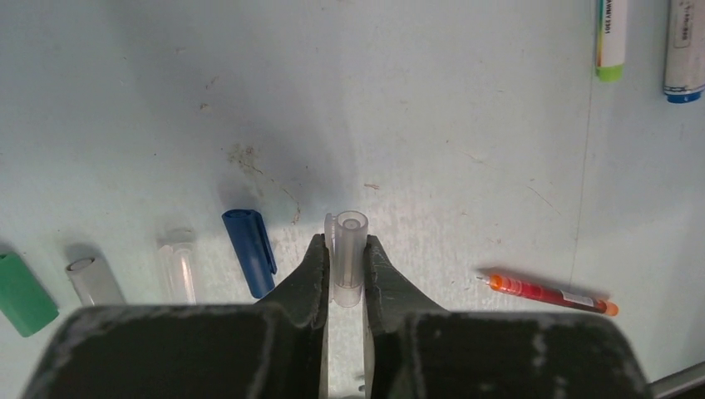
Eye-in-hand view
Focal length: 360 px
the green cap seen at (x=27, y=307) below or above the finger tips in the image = Below.
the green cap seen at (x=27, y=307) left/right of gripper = Left.
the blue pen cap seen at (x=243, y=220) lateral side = Left.
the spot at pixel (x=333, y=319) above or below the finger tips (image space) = Below.
